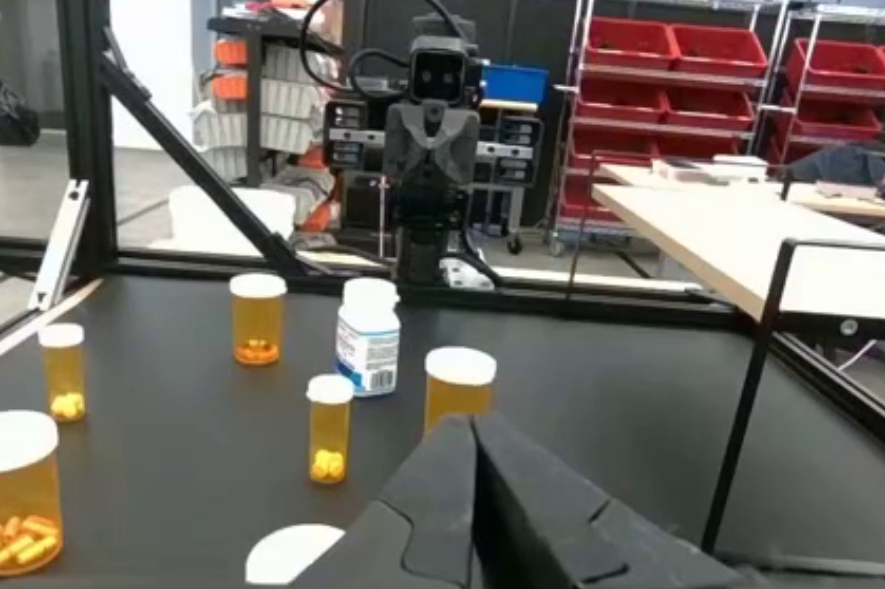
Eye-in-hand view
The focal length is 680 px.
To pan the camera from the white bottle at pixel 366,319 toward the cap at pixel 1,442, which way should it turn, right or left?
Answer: left
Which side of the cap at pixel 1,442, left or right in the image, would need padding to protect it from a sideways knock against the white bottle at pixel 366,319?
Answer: right
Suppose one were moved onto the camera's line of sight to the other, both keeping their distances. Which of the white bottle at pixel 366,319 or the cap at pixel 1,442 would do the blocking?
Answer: the cap
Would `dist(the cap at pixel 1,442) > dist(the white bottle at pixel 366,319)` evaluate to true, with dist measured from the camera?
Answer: no
